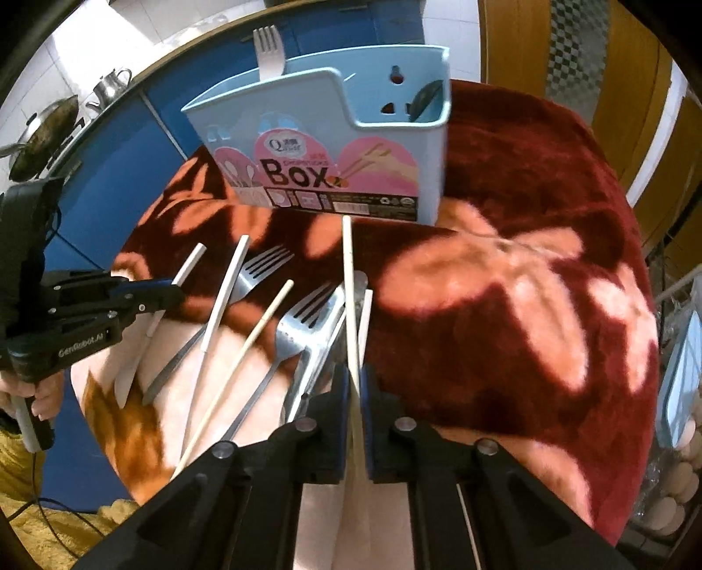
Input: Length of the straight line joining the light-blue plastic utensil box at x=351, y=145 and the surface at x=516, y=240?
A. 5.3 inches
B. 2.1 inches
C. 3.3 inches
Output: A. 5.3 inches
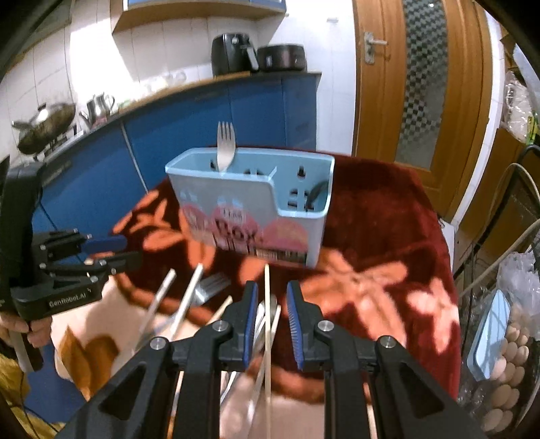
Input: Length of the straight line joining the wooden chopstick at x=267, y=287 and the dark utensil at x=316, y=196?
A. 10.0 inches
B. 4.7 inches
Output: B. 4.7 inches
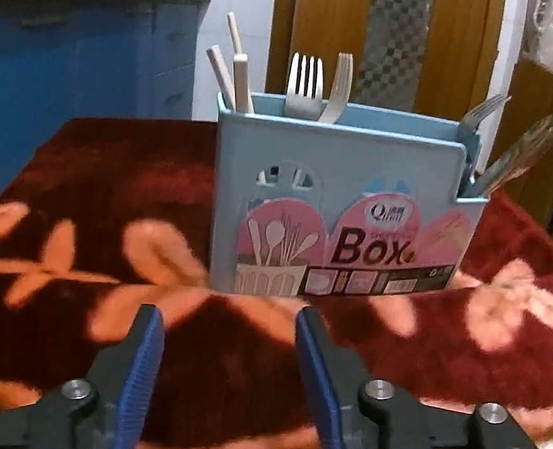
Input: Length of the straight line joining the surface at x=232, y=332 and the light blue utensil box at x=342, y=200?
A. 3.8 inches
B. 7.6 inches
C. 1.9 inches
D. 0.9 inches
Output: A. 3.8 inches
